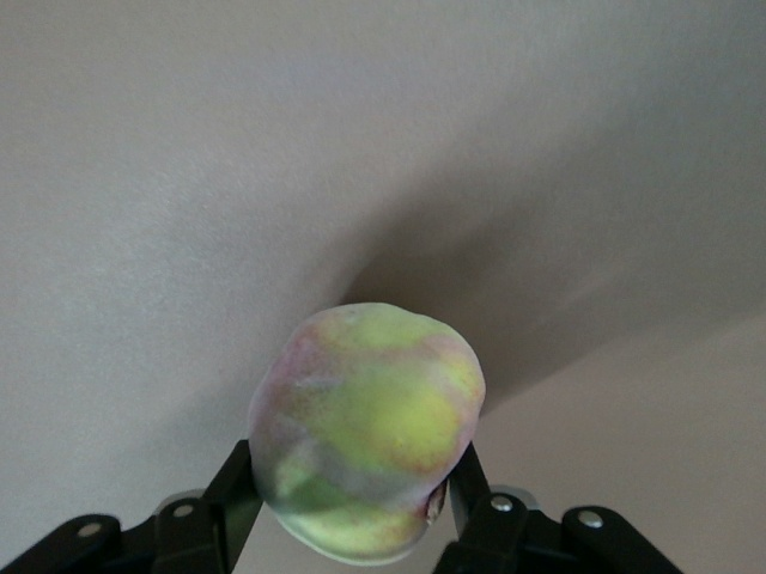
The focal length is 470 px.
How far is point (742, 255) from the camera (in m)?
0.154
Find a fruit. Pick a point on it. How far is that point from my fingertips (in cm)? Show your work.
Where the fingertips would meet: pixel (355, 457), depth ≈ 16.4 cm
Fruit: pixel (365, 405), depth ≈ 12.2 cm
Forward = object depth − fingertip depth = 12.2 − 16.4 = -4.2 cm
Right of the fingertips ≈ 0.5 cm
Down from the fingertips ≈ -2.9 cm
Straight-line distance = √(forward² + right² + down²) = √((-4.2)² + 0.5² + (-2.9)²) = 5.1 cm
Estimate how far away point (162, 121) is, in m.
0.156
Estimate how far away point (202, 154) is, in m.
0.159
